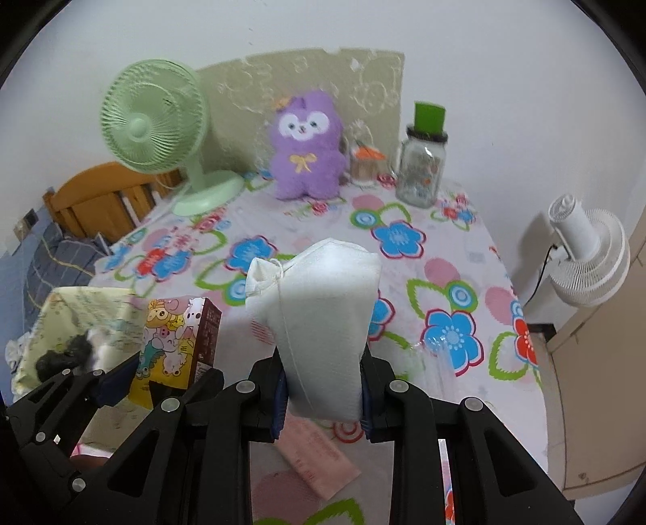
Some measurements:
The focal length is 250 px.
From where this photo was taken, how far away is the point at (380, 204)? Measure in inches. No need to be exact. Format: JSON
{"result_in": 17}
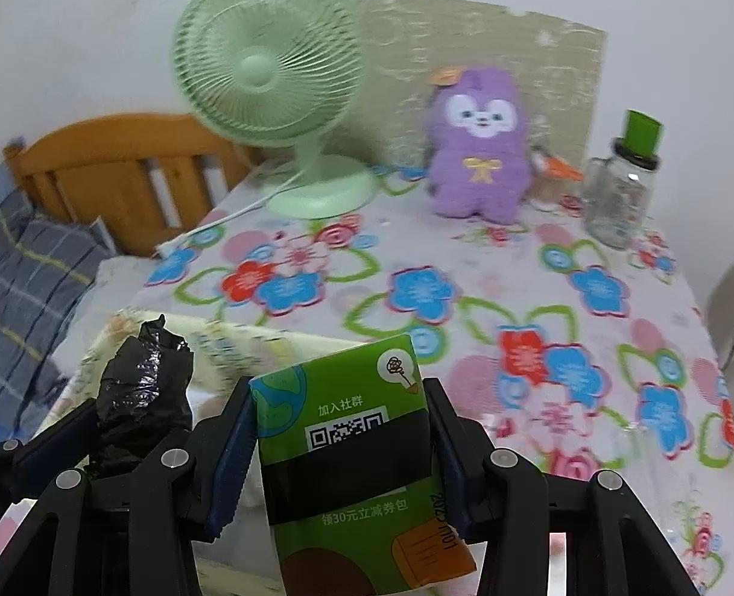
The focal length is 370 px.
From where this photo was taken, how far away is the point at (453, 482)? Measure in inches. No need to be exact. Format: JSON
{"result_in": 3}
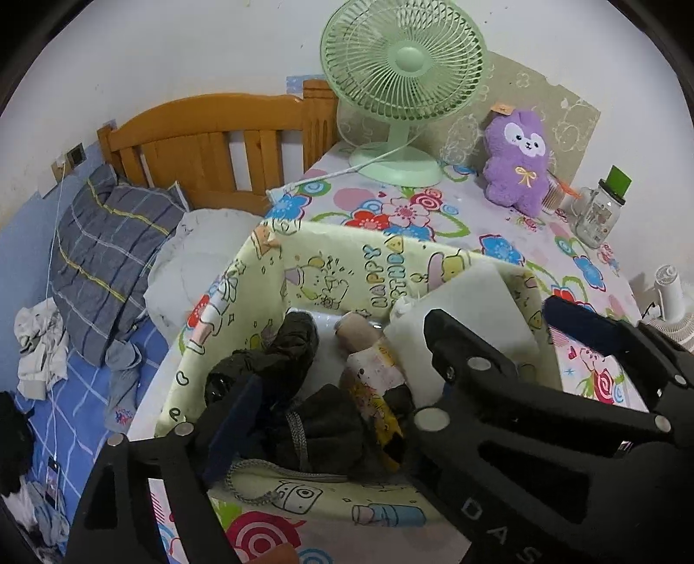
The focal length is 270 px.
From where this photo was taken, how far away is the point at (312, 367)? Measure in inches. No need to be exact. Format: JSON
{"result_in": 8}
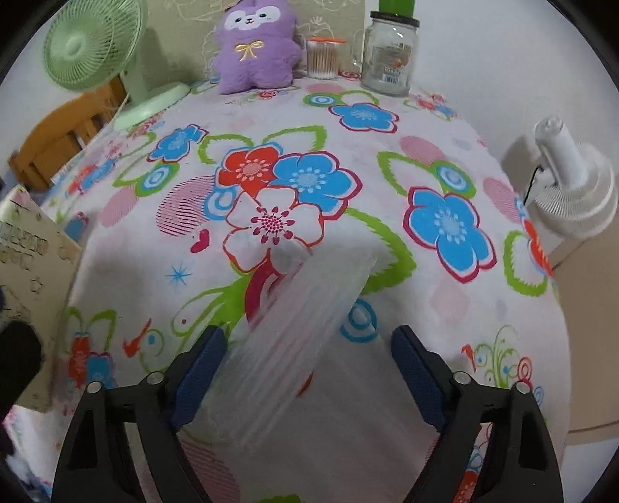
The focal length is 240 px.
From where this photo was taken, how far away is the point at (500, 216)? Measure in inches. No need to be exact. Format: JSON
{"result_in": 6}
